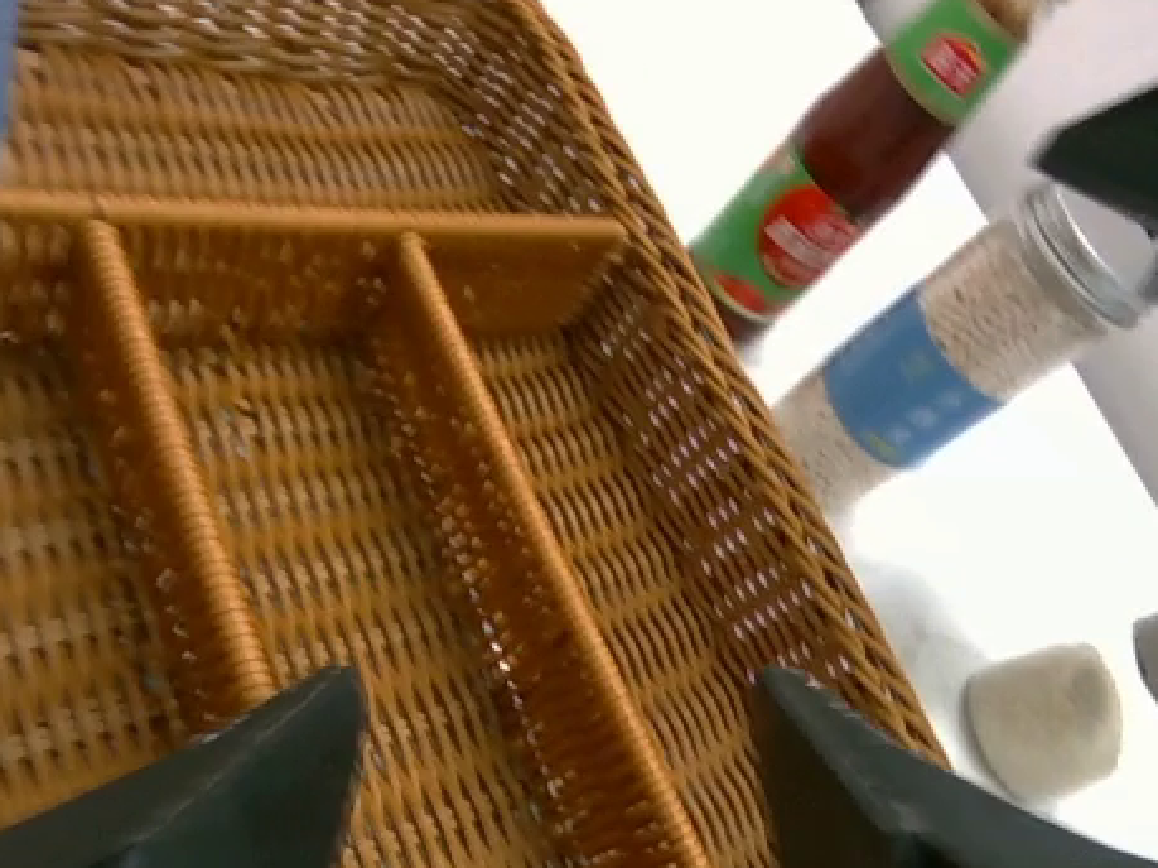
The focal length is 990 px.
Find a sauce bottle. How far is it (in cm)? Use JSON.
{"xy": [851, 157], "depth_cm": 36.1}
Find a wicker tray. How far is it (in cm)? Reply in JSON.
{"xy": [235, 442], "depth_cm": 27.9}
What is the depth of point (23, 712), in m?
0.221
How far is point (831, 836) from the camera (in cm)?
10.2
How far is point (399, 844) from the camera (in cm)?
25.5
